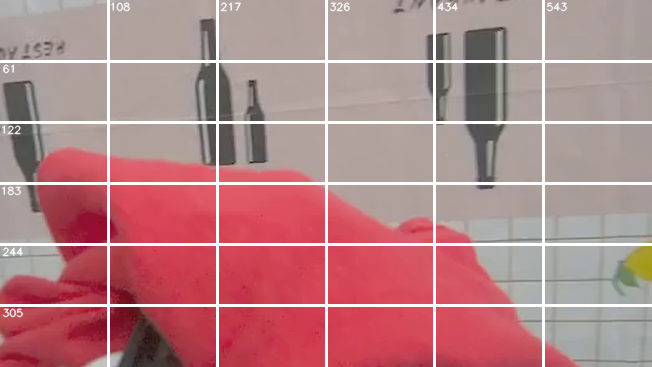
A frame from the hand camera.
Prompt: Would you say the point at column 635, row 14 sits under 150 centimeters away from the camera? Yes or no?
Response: yes

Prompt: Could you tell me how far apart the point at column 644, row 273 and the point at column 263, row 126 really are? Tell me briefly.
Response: Around 47.6 centimeters.

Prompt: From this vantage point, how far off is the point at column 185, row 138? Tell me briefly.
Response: 77.5 centimeters from the camera.

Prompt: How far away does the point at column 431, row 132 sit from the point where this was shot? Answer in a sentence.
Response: That's 77.5 centimeters.

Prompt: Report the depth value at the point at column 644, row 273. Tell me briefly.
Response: About 78.7 centimeters from the camera.

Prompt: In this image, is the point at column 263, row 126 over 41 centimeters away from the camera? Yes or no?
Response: yes

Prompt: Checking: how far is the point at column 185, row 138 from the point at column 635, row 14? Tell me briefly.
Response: About 52.1 centimeters, straight-line.

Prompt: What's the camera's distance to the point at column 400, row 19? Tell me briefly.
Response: Around 76.0 centimeters.

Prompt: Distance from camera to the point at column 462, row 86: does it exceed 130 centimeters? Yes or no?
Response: no

